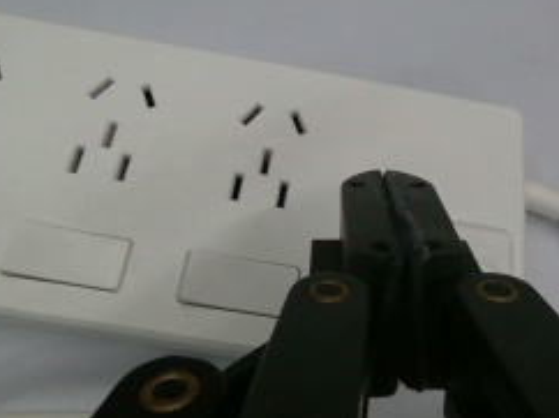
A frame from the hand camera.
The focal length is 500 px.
<question>How broad is the white switch @ (51, 252) in inches?</question>
<answer>0.5 inches</answer>
<question>The white switch @ (51, 252) — real length in inches?</question>
<answer>1.2 inches</answer>
<question>Find the depth of the power strip. Give it in inches.</question>
<answer>5.3 inches</answer>
